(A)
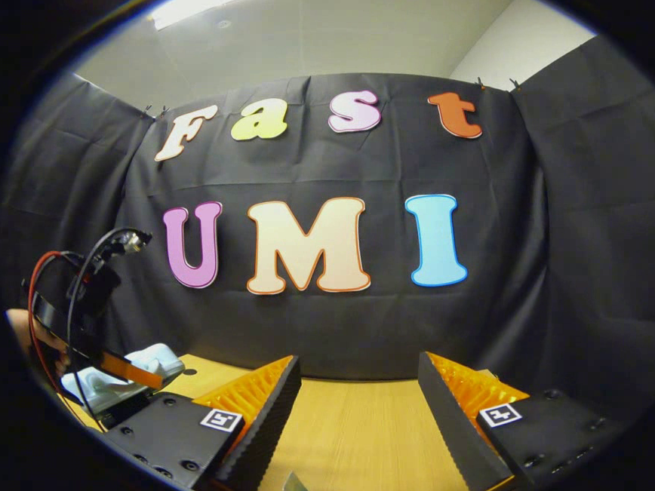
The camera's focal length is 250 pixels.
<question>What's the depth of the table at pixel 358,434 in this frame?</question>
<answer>39.6 centimetres</answer>
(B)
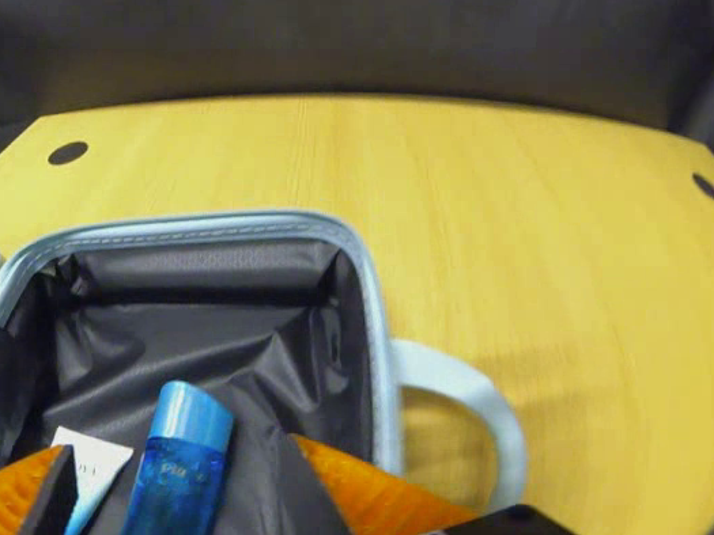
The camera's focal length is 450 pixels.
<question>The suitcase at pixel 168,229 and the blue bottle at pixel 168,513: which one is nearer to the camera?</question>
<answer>the blue bottle</answer>
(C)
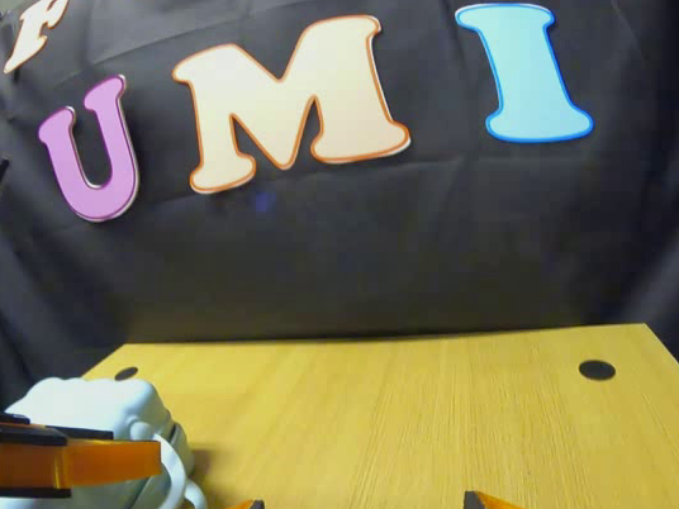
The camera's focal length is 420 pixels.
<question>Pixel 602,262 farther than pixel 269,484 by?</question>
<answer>24.0 centimetres</answer>
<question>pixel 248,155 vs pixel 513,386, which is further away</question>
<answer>pixel 248,155</answer>
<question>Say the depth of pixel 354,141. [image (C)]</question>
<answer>65.7 centimetres</answer>
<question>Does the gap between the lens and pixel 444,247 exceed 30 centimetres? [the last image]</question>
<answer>yes</answer>
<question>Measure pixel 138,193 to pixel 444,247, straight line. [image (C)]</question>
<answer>57.4 centimetres</answer>
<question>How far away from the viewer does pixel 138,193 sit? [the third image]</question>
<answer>71.3 centimetres</answer>
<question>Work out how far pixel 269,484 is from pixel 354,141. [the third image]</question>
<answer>58.6 centimetres</answer>
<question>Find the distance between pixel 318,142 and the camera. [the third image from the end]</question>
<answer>79.2 centimetres</answer>
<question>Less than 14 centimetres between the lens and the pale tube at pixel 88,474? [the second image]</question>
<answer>no</answer>
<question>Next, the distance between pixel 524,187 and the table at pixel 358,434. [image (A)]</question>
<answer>105.5 centimetres</answer>
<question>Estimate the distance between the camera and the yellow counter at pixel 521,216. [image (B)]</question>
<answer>41.5 centimetres</answer>
